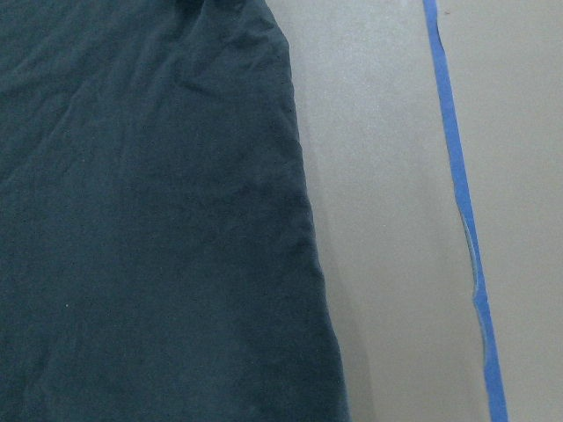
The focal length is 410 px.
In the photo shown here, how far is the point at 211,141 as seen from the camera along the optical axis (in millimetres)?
299

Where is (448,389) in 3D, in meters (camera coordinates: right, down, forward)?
(0.099, 0.108, 0.244)

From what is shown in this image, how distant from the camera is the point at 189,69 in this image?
0.318 m

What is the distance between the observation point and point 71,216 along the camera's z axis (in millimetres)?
286

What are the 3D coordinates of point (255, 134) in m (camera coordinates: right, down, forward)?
(-0.020, -0.055, 0.297)

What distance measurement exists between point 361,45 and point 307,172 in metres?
0.114

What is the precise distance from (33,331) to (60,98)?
168 mm

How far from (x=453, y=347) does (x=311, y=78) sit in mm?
212

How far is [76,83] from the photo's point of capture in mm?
307

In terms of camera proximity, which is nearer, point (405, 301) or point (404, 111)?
point (405, 301)

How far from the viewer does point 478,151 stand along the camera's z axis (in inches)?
11.21

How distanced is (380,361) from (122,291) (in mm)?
173

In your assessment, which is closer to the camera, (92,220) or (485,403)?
(485,403)

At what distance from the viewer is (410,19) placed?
1.049 ft

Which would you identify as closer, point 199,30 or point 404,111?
point 404,111

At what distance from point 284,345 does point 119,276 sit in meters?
0.120

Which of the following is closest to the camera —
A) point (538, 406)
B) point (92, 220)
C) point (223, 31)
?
point (538, 406)

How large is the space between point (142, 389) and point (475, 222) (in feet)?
0.788

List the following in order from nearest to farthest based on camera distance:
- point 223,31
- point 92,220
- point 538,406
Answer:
point 538,406 < point 92,220 < point 223,31

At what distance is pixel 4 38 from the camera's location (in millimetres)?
324

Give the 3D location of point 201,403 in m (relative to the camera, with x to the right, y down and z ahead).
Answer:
(-0.049, 0.119, 0.249)

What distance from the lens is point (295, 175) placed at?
28.3 centimetres

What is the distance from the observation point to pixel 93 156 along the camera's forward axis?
296mm
